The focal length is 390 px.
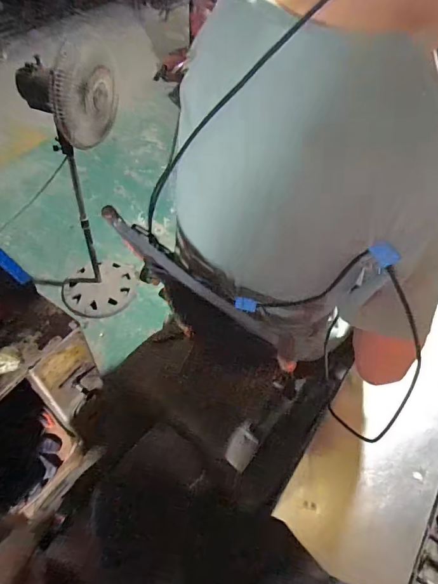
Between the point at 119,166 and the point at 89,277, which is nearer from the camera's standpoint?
the point at 89,277

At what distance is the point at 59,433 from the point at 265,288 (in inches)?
22.60

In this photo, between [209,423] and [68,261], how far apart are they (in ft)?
3.622

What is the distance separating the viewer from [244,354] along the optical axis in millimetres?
1154

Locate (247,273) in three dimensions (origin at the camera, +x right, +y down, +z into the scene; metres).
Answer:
(0.042, -0.028, 0.578)

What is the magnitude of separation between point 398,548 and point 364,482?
9.6cm

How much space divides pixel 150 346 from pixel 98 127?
0.701m

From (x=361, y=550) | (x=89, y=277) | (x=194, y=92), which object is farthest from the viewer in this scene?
(x=89, y=277)

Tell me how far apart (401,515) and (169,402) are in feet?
2.219

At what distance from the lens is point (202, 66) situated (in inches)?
20.62

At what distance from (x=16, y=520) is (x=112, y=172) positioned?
1.827 metres

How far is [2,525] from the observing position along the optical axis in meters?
0.414

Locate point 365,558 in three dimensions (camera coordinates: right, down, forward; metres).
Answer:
(0.216, 0.394, 0.579)

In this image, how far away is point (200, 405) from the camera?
113.9 cm

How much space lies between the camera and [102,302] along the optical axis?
158.6 centimetres

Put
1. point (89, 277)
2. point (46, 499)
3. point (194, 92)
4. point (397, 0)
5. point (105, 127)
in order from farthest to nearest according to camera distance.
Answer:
point (89, 277) > point (105, 127) > point (46, 499) > point (194, 92) > point (397, 0)

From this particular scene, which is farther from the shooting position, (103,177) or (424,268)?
(103,177)

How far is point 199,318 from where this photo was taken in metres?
1.167

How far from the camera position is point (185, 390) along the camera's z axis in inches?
44.95

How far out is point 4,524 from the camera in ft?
1.364

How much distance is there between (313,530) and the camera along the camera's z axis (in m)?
0.586

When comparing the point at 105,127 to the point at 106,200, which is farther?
the point at 106,200

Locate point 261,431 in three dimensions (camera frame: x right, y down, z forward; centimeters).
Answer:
(12.1, 39.5, 110.3)
